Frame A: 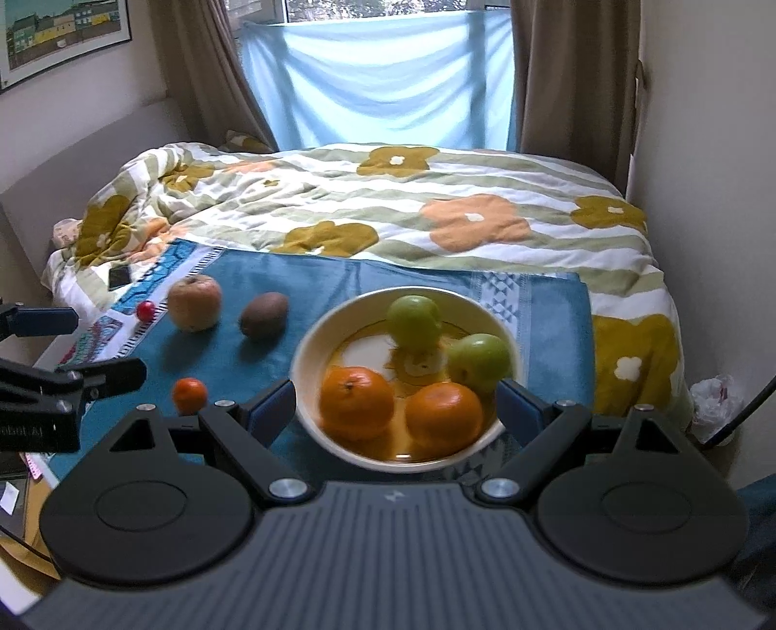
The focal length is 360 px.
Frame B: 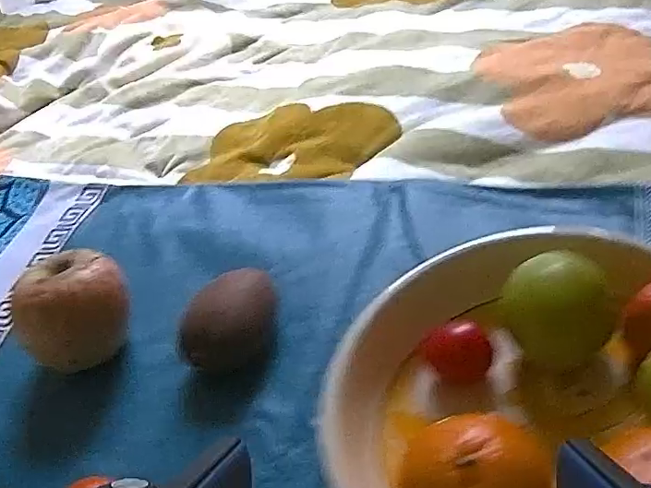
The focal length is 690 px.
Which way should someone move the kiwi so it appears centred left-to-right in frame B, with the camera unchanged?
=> Right
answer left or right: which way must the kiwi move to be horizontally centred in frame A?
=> Right
